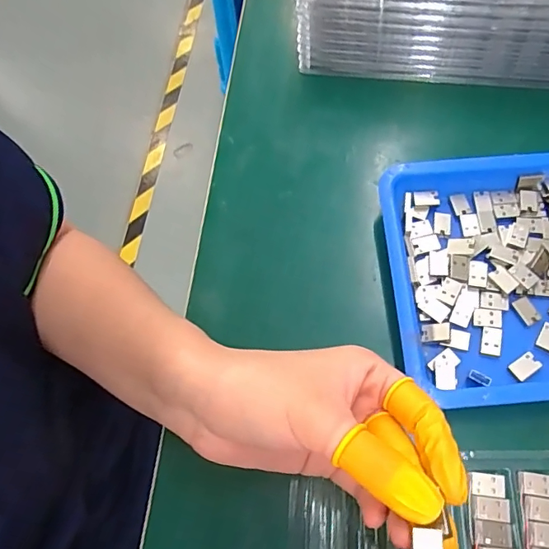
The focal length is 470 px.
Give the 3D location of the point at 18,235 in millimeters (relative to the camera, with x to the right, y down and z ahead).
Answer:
(-138, -19, 294)

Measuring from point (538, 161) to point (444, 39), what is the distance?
131mm

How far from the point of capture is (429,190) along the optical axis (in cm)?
32.9

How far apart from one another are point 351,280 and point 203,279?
100mm

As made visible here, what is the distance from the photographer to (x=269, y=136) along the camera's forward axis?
39.2cm

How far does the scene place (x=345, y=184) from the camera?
362 mm

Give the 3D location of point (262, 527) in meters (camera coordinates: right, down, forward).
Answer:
(-0.005, 0.142, 0.256)

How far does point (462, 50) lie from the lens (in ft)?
1.24

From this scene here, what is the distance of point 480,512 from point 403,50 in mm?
347

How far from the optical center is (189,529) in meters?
0.26

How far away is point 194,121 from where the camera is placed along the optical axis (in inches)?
62.05

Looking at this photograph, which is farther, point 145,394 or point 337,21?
point 337,21

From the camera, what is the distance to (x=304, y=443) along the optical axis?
7.28 inches

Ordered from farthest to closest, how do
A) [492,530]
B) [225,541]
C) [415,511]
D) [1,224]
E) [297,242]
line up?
[297,242]
[1,224]
[225,541]
[492,530]
[415,511]

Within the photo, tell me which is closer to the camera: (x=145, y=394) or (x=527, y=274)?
(x=145, y=394)

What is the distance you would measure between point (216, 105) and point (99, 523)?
4.788 feet

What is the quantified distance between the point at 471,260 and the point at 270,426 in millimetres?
185

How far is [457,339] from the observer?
27.8 centimetres

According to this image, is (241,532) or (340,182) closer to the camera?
(241,532)

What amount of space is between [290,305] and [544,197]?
0.641 ft

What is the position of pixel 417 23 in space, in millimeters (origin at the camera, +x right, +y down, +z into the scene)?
(114, -191, 371)

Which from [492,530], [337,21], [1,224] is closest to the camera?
[492,530]

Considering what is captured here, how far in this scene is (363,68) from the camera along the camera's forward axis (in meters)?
0.41
